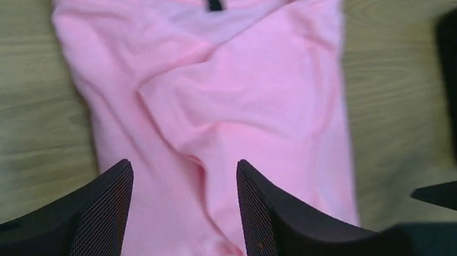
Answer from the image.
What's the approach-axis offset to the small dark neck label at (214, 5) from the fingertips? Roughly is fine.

about 16 cm

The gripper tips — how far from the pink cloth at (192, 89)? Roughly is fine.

about 12 cm

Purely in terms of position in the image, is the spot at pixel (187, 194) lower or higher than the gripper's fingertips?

lower

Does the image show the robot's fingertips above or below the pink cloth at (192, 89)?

below

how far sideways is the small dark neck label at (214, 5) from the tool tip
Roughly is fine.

right: 2 cm

